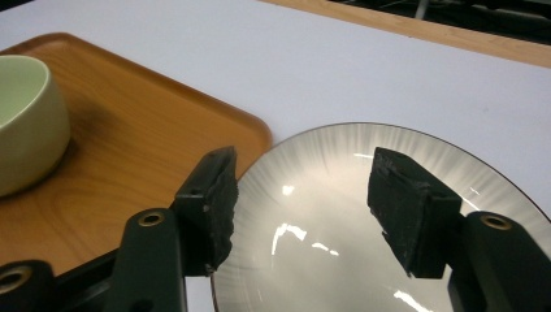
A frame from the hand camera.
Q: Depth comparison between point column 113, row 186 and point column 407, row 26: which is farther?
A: point column 407, row 26
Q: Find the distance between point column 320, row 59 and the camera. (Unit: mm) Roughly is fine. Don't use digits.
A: three hundred nineteen millimetres
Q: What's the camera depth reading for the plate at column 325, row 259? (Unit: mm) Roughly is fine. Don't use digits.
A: one hundred sixty-nine millimetres
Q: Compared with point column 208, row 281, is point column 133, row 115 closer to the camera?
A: no
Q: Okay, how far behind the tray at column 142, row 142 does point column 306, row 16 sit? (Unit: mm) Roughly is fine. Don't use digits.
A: one hundred fifty millimetres
